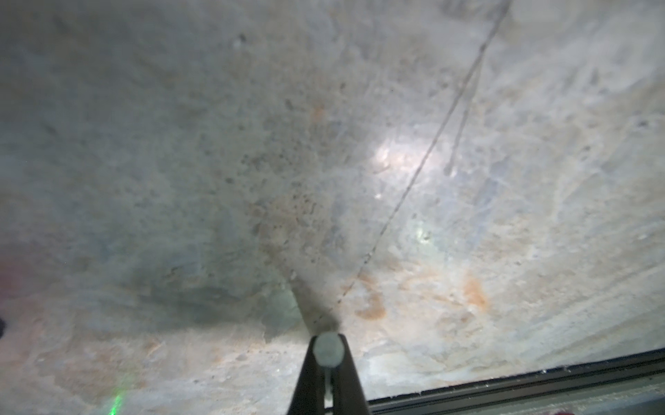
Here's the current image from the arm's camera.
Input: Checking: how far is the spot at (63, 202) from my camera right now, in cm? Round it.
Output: 5 centimeters.
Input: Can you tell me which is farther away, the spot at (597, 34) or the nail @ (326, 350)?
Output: The nail @ (326, 350).
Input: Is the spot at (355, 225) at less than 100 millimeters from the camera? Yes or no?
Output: Yes.
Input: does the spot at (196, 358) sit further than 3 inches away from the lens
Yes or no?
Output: Yes.
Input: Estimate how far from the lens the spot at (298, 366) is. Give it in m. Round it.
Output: 0.11 meters.
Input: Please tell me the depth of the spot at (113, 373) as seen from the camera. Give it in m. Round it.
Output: 0.10 meters.
